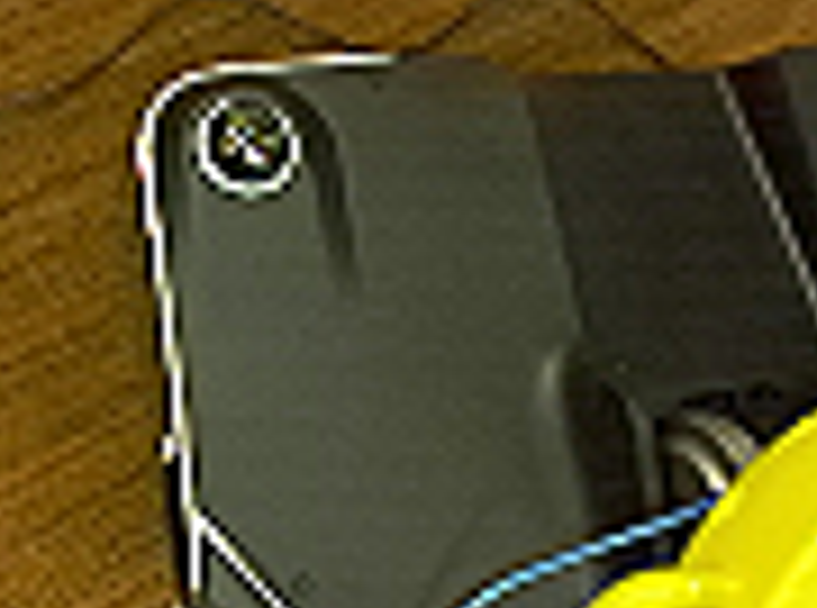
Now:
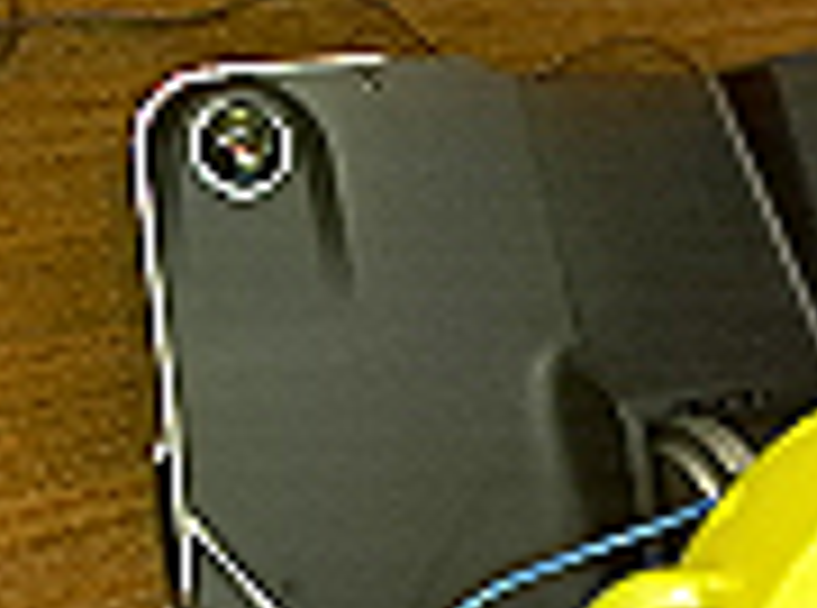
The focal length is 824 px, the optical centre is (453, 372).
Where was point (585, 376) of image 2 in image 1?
[593, 373]
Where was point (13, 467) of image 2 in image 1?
[58, 584]
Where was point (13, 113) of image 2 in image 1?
out of view
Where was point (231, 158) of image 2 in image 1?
moved
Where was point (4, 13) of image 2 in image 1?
out of view
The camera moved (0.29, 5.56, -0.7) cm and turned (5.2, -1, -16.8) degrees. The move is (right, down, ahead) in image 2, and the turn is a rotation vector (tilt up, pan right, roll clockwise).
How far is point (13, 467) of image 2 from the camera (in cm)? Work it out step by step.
In image 1: (58, 584)
Lens distortion: small
Without the rotation = (58, 584) rotated by (-5.2, 1, 16.8) degrees = (12, 538)
Disparity in y = 538 - 467 = 71 px
Pixels from centre = 538 - 372 = 166 px
Depth = (focal length * move down - pixels from centre * move ahead) / disparity = (824 * 5.56 - 166 * (-0.7)) / 71 = (4581.44 - (-116.2)) / 71 = 4697.64 / 71 = 66.2 cm
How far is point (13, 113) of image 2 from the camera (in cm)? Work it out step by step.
In image 1: out of view, so can't triangulate
Depth ≈ 69.0 cm
